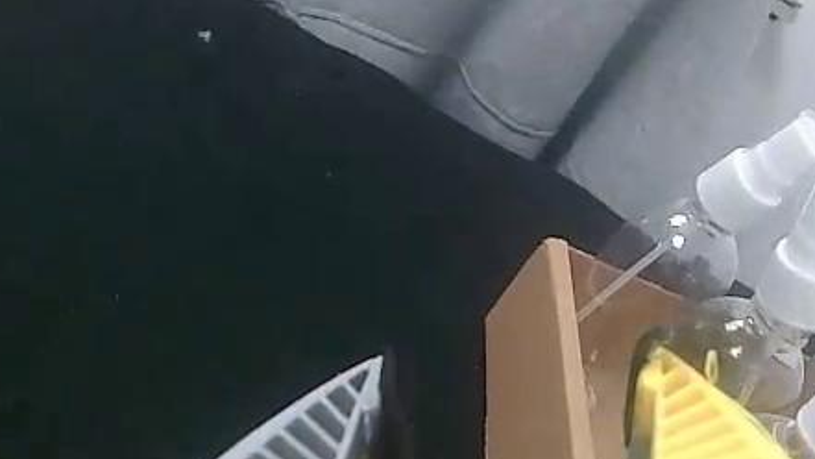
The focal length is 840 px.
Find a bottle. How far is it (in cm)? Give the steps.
Pixel: (681, 248)
Edges: (686, 198), (736, 271)
Size in the image = √((736 − 686)² + (271 − 198)²) = 88 px
Actual size ≈ 2.9 cm
Distance from the camera = focal length × actual size ÷ size in the image = 840 × 2.9 ÷ 88 = 27.7 cm
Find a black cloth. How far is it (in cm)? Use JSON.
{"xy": [183, 211], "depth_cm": 31.5}
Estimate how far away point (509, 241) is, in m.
0.420
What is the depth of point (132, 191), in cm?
31.0
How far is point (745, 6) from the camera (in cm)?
66.1
